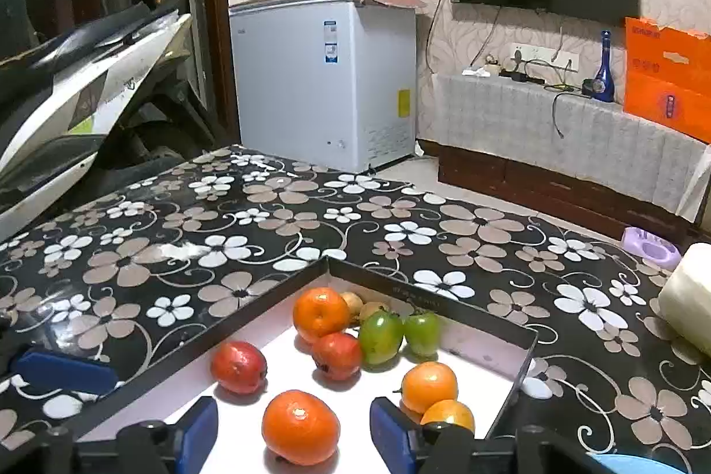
The span of the red fruit seen at x=338, y=356 from edge to edge is 2.9 cm.
The distance from the dark flowered cloth seen at x=123, y=277 to the red fruit seen at x=338, y=356 is 25.9 cm.
The scene depth at the dark flowered cloth seen at x=123, y=277 is 41.5 cm.
